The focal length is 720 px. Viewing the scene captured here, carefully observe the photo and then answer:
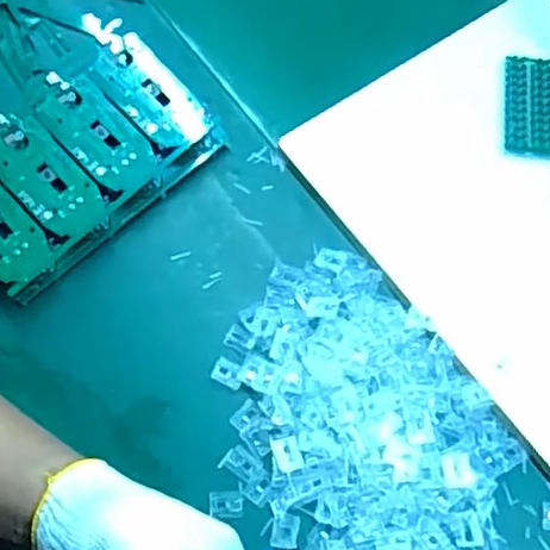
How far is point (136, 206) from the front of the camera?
0.492 m

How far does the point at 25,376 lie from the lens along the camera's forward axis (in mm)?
455

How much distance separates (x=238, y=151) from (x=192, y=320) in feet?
0.434

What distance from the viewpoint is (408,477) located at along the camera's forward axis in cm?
42.9

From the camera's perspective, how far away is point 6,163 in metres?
0.469

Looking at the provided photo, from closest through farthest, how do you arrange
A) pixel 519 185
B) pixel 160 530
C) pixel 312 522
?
pixel 160 530 → pixel 312 522 → pixel 519 185

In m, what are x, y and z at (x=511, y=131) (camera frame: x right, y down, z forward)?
(0.167, -0.102, 0.532)

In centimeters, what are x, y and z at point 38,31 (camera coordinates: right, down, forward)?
(-18.3, -18.8, 55.4)

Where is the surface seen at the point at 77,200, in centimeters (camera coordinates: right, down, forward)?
(-13.1, -5.0, 47.5)

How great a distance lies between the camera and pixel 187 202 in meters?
0.511

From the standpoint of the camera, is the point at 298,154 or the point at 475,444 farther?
the point at 298,154

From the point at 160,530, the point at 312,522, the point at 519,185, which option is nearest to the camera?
the point at 160,530

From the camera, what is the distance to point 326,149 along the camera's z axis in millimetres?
530

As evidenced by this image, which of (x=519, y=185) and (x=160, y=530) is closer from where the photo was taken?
(x=160, y=530)

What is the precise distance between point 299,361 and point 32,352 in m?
0.175

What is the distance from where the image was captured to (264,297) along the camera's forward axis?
48.3 centimetres

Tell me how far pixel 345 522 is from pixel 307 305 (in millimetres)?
139

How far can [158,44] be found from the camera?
546 millimetres

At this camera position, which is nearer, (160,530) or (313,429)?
(160,530)

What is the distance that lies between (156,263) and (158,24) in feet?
0.656

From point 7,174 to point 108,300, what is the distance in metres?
0.107

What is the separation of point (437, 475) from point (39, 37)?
0.428m

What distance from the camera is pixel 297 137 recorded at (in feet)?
1.724
